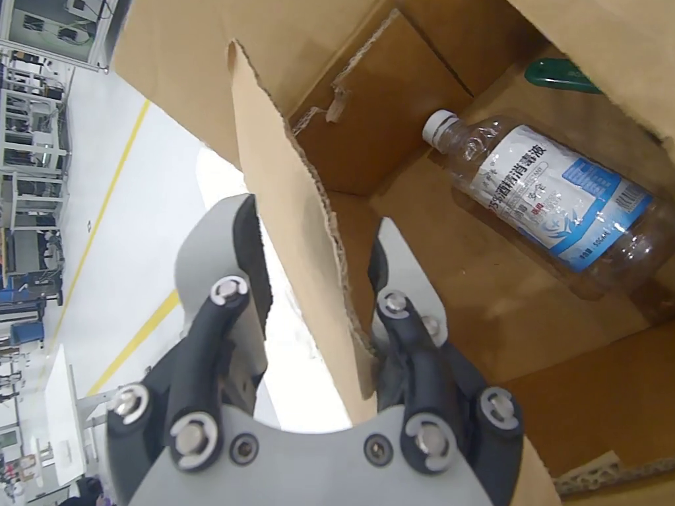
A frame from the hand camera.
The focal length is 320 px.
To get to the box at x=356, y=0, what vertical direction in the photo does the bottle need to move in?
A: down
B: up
B: up
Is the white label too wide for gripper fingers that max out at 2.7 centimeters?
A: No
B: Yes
B: Yes
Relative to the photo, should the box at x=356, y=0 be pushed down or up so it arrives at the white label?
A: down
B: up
A: down
